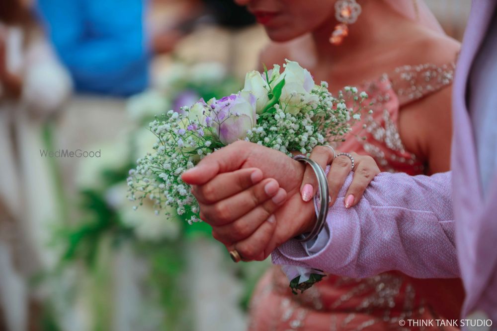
1. how far away is the bouquet from the camera in this shot
In mm, please. Tell me briefly.
Roughly 784 millimeters.
2. I'd like the distance from the camera to the silver bangle @ column 322, row 199. In mm, please. Answer in a sentence.
The depth is 773 millimeters.
3. 1300 millimeters: is the spot at pixel column 222, row 202 farther than that from the camera? Write 1 for yes and 0 for no.
0
